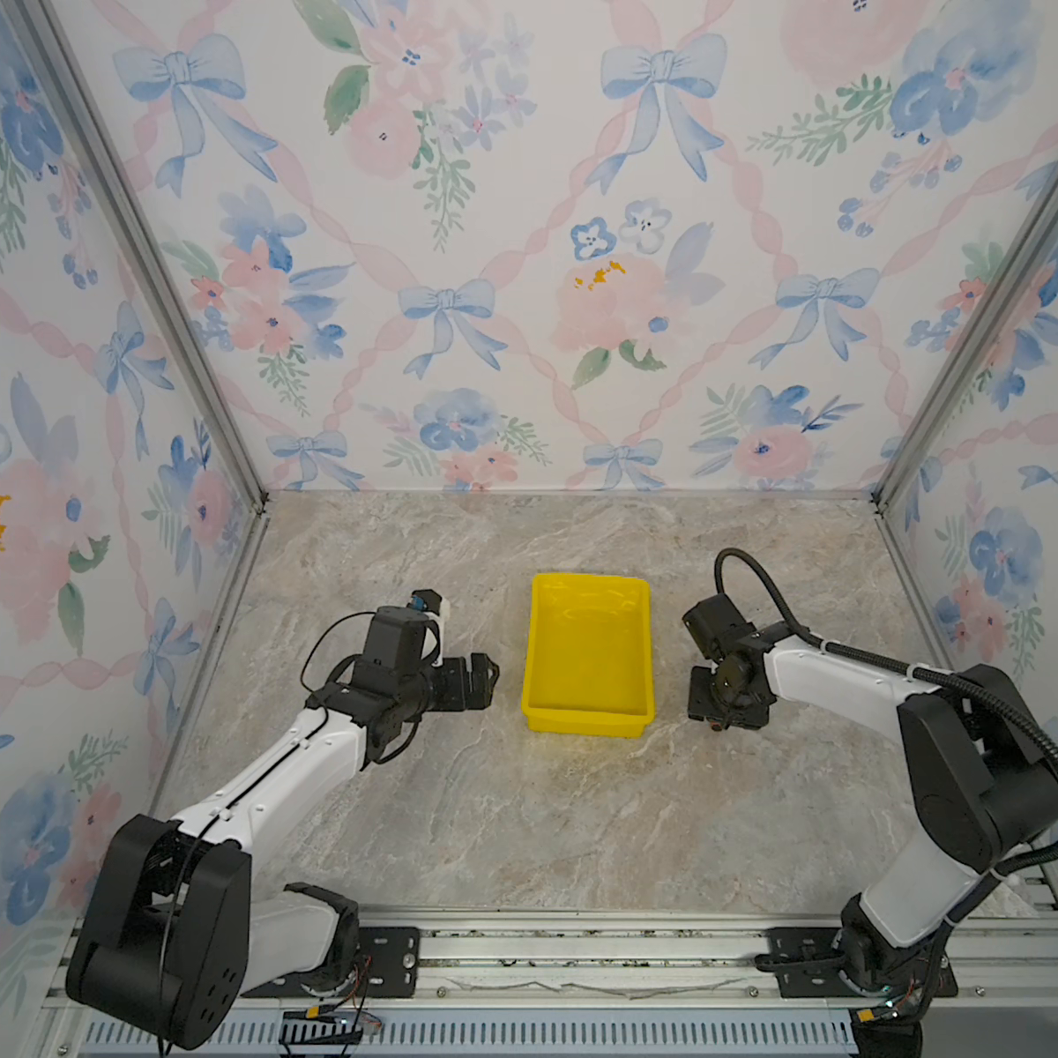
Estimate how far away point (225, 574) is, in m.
1.173
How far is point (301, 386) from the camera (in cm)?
108.5
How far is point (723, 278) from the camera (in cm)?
95.0
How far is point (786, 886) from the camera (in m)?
0.812
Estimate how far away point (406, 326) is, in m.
1.001
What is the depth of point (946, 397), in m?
1.049
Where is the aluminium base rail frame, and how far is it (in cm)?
(778, 976), 74.6 cm
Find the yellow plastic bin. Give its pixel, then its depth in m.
(588, 674), 0.994 m
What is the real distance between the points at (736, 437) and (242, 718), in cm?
92.5
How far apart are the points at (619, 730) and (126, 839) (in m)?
0.627
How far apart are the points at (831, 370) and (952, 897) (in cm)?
78.3
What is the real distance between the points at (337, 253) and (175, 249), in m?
0.219
